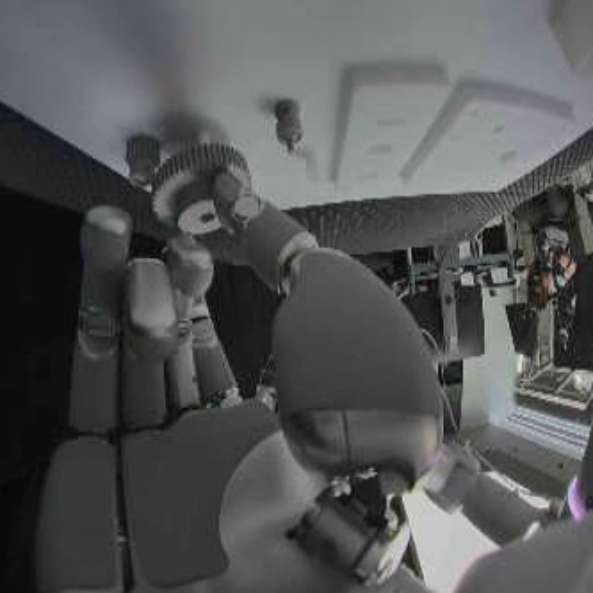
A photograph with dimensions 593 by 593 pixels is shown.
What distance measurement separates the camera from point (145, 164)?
0.352 ft

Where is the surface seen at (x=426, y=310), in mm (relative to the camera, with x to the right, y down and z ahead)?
(697, 72, 1213)

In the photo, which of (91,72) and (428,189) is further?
(428,189)

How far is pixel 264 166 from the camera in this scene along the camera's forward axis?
16.6 centimetres

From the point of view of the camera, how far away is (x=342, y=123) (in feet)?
0.401

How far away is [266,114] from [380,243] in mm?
452

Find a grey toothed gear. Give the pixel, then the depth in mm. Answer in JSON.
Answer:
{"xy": [193, 178], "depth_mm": 108}

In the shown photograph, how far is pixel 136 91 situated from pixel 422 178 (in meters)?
0.235

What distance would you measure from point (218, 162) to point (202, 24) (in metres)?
0.055

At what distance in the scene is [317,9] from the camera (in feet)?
0.199

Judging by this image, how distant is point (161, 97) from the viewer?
84 millimetres

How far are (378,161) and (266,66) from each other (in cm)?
10.6

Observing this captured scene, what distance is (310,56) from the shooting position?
81mm

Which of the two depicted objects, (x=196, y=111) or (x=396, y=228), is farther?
(x=396, y=228)

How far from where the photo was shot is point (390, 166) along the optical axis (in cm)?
17.1

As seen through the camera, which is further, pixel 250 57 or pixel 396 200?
pixel 396 200

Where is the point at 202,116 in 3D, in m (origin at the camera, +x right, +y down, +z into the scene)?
(-0.047, -0.076, 0.104)

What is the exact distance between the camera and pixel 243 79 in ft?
0.286
